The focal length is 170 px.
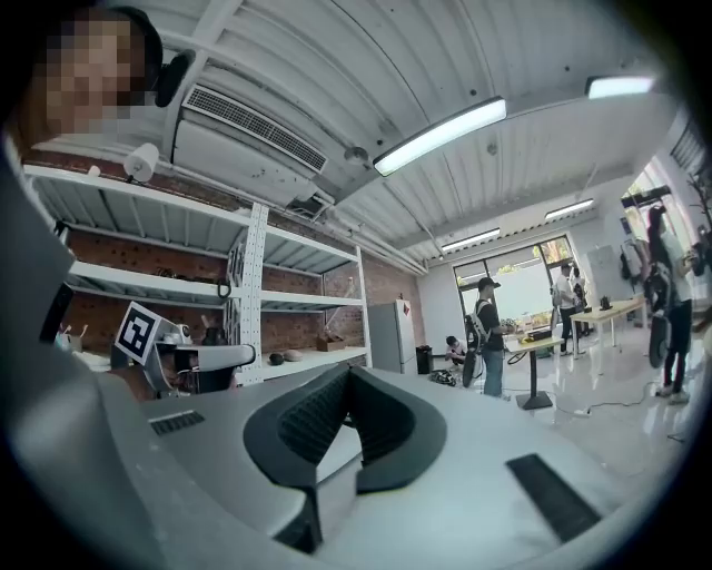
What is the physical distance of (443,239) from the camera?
11.673 ft

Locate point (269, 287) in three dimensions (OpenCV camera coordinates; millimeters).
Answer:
(-789, 35, 1517)

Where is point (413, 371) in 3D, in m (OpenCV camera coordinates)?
(0.861, 1.229, 2.143)

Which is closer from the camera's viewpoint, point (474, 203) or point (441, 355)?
point (474, 203)

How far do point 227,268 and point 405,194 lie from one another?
89.82 inches

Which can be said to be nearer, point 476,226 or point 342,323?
point 342,323

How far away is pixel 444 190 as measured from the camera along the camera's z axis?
80.18 inches

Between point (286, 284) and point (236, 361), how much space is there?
157.7 centimetres

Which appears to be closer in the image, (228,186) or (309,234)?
(228,186)

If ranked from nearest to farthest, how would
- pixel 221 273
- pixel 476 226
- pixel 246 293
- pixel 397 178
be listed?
pixel 246 293, pixel 221 273, pixel 397 178, pixel 476 226

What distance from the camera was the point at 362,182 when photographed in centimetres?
171.2

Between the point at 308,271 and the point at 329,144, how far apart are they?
132.6cm

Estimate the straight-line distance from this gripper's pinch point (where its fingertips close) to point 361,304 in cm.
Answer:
136.1

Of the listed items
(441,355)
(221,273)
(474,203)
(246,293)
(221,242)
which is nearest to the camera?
(246,293)

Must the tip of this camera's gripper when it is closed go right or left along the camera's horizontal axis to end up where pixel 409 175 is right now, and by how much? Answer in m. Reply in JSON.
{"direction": "right", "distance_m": 0.713}

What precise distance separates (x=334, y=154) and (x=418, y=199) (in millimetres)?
1398

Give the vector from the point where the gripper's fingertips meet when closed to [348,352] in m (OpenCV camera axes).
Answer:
(-0.020, 0.474, 1.139)

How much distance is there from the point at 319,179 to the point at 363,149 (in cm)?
86.3

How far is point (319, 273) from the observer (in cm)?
192.2

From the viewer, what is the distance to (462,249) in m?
4.112

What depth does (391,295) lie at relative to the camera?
3408 millimetres

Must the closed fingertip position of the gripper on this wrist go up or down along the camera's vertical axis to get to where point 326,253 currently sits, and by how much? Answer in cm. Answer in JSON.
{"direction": "up", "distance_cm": 31.5}

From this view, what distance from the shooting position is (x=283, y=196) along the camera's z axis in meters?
1.534

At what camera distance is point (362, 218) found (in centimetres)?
263.1

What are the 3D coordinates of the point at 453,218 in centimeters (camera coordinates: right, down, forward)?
(185.0, -119.7, 269.7)

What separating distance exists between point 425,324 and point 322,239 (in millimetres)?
3946

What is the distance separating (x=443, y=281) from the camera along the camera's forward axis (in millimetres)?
4530
